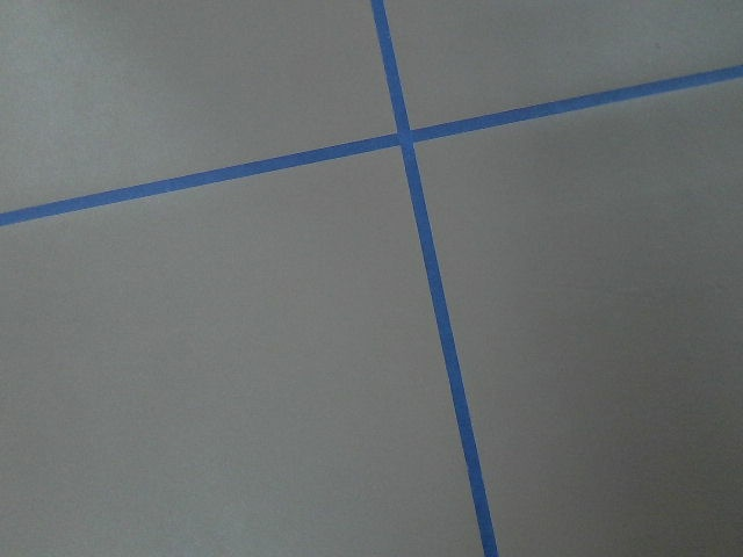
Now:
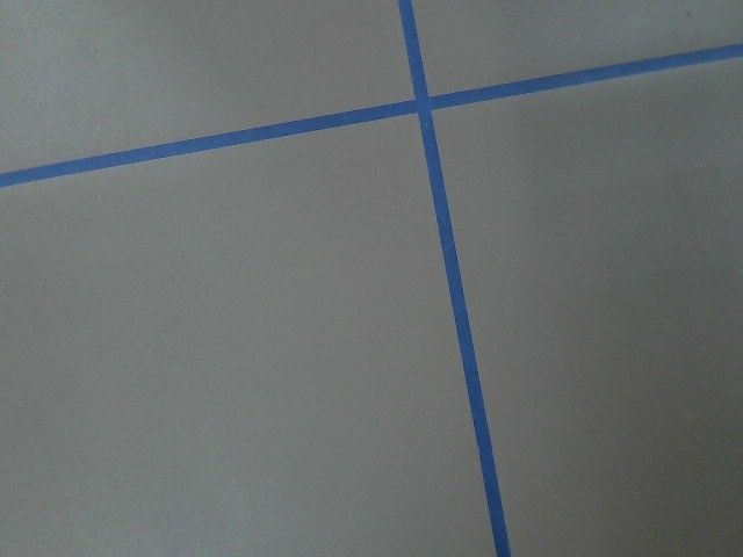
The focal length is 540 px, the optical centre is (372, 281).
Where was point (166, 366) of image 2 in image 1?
[163, 394]
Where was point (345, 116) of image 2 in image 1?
[331, 150]
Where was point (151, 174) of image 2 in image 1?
[147, 210]
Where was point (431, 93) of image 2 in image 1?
[412, 127]
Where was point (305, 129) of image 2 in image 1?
[294, 163]
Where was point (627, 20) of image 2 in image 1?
[599, 52]
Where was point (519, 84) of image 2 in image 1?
[497, 115]
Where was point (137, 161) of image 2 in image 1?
[133, 198]
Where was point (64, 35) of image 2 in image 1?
[63, 80]
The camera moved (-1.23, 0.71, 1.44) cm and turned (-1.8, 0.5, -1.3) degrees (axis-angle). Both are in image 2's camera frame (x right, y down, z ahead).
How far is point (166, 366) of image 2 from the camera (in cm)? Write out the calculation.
In image 1: (163, 394)
Lens distortion: small
Without the rotation = (163, 394) rotated by (1.8, -0.5, 1.3) degrees = (157, 372)
Parallax in x = 157 - 166 = -9 px, too small to triangulate
Depth by eye ~ 39.2 cm
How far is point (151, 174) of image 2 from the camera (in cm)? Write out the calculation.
In image 1: (147, 210)
Lens distortion: small
Without the rotation = (147, 210) rotated by (1.8, -0.5, 1.3) degrees = (142, 187)
Parallax in y = 187 - 174 = 13 px
Pixels from centre = 187 - 281 = -94 px
Depth = (focal length * move down - pixels from centre * move ahead) / parallax = (540 * 0.71 - (-94) * 1.44) / 13 = (383.4 - (-135.36)) / 13 = 518.76 / 13 = 39.9 cm
